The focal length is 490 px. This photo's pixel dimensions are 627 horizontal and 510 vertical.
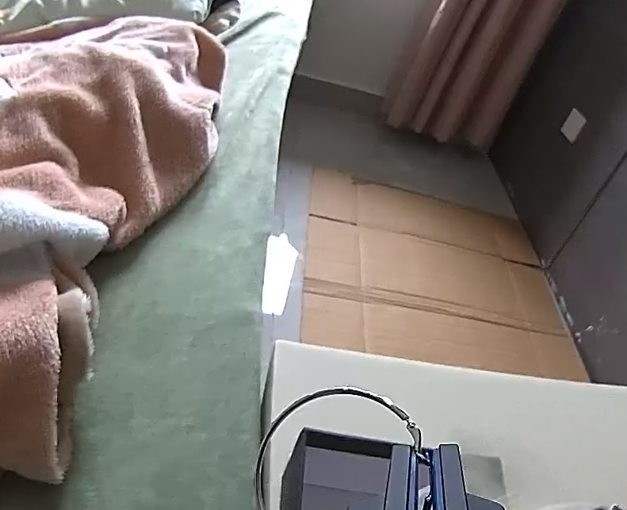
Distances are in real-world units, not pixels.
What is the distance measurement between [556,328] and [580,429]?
0.88m

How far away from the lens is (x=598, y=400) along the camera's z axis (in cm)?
34.4

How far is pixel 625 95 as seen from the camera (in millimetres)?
1049

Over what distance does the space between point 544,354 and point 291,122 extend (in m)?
1.06

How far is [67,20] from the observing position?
576mm

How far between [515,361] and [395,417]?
80.4 centimetres

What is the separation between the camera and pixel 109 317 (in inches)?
11.89

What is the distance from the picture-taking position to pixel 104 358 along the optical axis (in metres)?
0.28

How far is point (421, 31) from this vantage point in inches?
57.32

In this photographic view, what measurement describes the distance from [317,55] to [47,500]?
1645 mm

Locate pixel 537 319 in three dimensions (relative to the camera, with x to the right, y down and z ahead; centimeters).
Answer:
(55.1, 15.2, 111.1)

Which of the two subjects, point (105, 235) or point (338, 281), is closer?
point (105, 235)

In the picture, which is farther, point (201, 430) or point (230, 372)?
point (230, 372)

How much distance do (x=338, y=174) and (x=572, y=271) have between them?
2.310 feet

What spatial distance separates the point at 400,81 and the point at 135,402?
1.50 metres

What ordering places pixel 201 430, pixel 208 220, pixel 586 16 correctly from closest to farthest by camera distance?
pixel 201 430, pixel 208 220, pixel 586 16

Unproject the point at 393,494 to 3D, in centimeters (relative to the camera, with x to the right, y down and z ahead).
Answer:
(1.5, 5.0, 9.2)

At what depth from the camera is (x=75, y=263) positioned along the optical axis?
280 millimetres

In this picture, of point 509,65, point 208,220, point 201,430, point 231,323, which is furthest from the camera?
point 509,65

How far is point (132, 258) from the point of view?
346 mm

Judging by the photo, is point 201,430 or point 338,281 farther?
point 338,281

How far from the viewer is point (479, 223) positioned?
1.39 metres

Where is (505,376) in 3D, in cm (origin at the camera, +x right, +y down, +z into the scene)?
(14.6, 9.2, 34.4)
